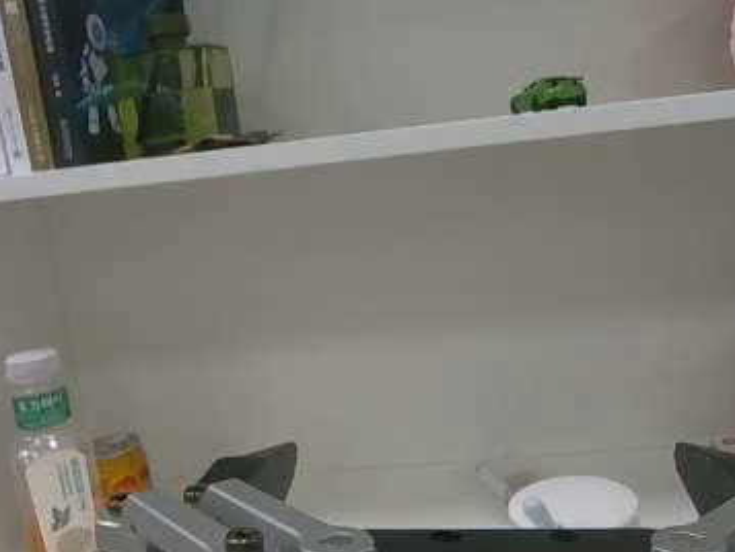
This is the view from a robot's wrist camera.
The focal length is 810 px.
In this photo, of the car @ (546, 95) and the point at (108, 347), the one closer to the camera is the car @ (546, 95).
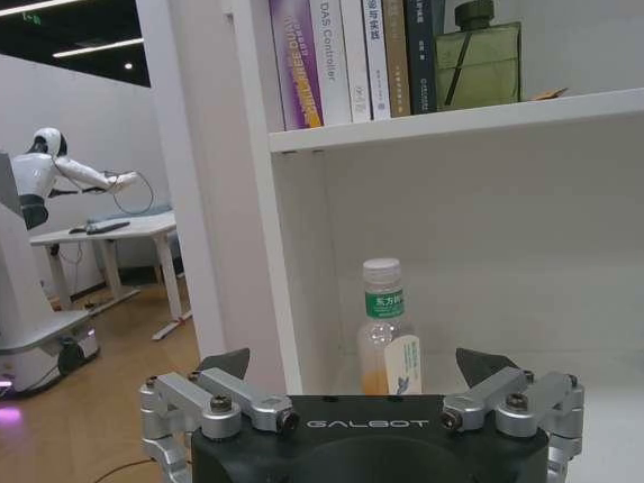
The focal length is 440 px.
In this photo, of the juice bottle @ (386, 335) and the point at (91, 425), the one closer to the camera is the juice bottle @ (386, 335).
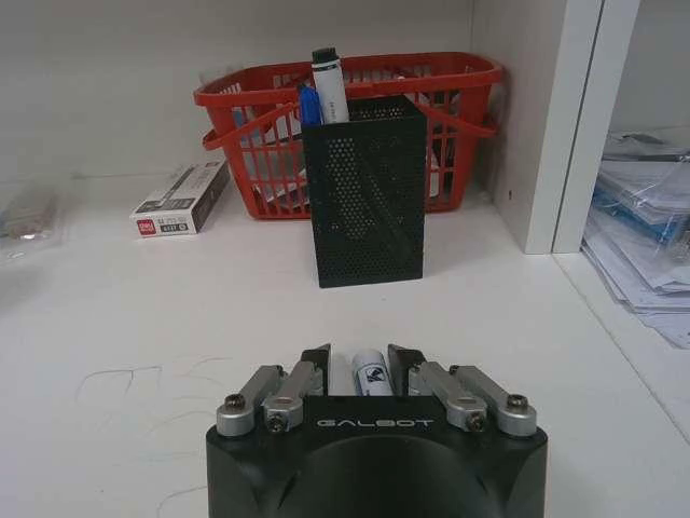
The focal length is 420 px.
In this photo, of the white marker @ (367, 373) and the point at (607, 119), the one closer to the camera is the white marker @ (367, 373).
